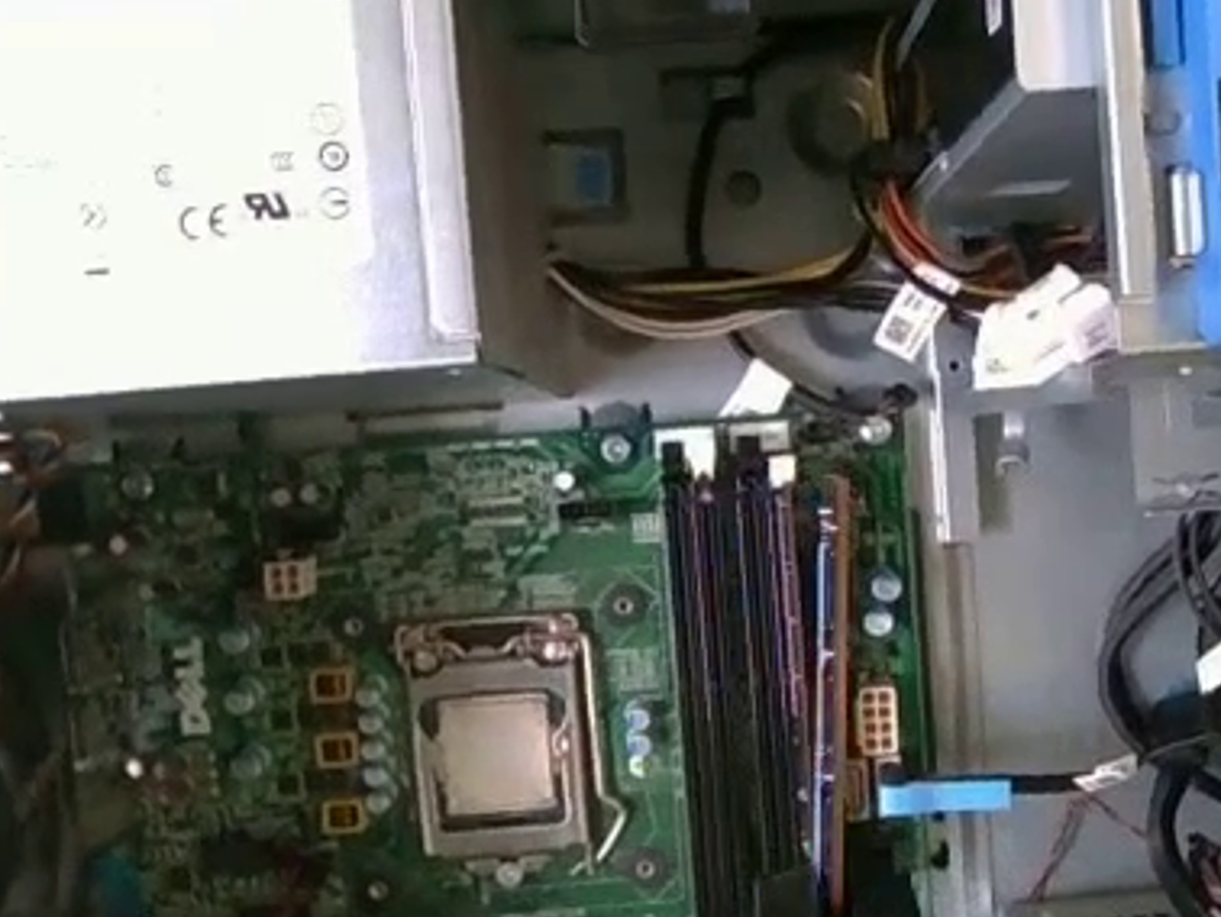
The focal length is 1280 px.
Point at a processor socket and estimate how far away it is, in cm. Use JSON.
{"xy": [505, 715], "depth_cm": 35.3}
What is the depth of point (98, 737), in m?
0.355
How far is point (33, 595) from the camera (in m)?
0.295
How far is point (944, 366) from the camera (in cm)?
36.1
